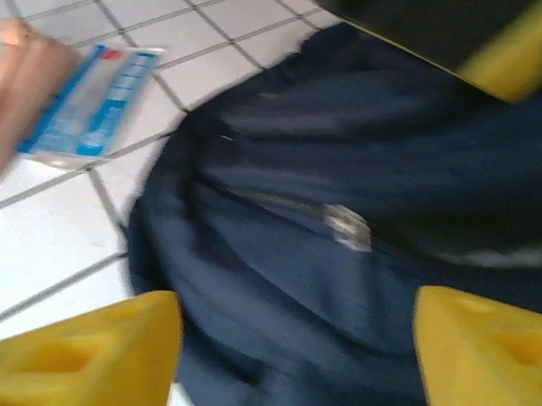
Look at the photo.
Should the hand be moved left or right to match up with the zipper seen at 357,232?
right
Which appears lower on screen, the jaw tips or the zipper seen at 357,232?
The jaw tips.
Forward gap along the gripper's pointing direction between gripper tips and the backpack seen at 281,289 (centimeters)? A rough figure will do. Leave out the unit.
6
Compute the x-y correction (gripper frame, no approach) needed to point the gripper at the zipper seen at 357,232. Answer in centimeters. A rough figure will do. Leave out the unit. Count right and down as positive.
(3, 3)
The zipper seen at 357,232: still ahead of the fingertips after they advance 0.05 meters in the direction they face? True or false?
True.
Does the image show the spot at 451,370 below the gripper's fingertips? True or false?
True.
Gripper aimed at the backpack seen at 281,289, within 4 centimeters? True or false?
False.
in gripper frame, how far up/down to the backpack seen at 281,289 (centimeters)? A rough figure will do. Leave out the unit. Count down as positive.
6
